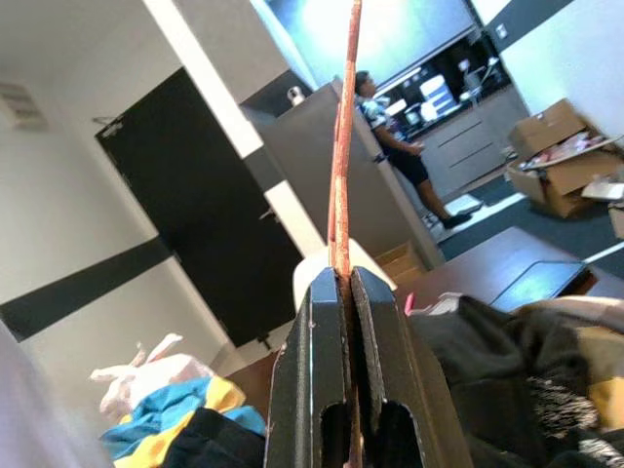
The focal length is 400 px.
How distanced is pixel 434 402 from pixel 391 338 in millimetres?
13

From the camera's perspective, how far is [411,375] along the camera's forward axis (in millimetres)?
70

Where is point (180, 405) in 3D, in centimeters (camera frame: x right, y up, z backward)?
(-16.0, -21.2, -47.5)

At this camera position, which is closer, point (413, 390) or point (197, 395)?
point (413, 390)

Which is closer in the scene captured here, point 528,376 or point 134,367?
point 528,376

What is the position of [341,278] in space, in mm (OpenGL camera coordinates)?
(8, -13, -105)

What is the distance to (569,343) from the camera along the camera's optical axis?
10.26 inches

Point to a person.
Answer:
(389, 137)

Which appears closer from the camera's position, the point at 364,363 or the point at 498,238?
the point at 364,363

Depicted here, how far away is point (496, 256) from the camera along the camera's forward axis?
0.611 m

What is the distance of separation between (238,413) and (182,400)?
95mm

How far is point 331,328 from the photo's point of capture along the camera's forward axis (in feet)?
0.254

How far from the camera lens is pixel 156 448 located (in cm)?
36.7

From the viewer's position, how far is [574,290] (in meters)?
0.444

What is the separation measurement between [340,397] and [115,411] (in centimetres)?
74.7

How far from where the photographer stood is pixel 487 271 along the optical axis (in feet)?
1.928

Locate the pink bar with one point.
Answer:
[342,145]

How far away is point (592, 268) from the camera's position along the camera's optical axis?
46.5 centimetres

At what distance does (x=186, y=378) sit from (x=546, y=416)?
23.90 inches
